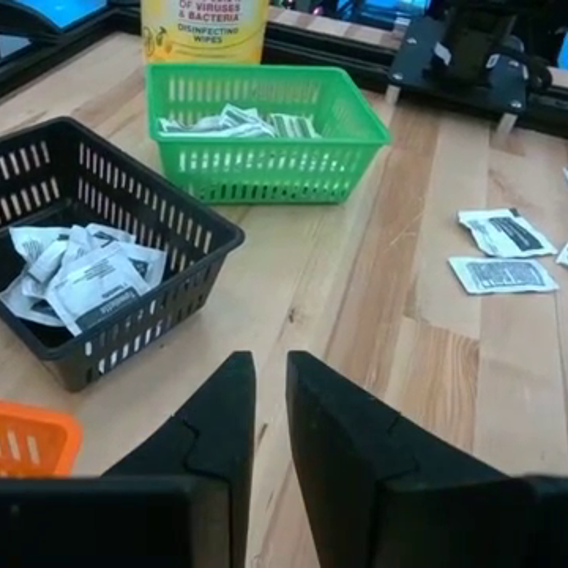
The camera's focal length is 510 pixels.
With columns numbered from the left edge, is the column shift that would bring the black bin at (x=49, y=175) to the centre positive or negative? -> positive
Suppose someone nudged the white packet at (x=486, y=275) farther from the gripper. In the camera's view, would it shift left or right? -> right
